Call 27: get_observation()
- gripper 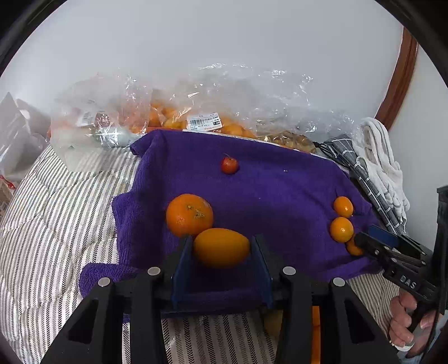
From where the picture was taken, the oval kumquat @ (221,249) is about 10.4cm away.
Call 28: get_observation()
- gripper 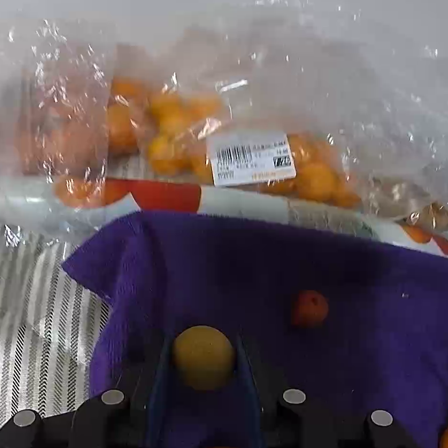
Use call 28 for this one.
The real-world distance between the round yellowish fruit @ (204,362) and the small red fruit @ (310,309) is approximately 7.1cm.
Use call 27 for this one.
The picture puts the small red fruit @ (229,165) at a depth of 22.0cm.
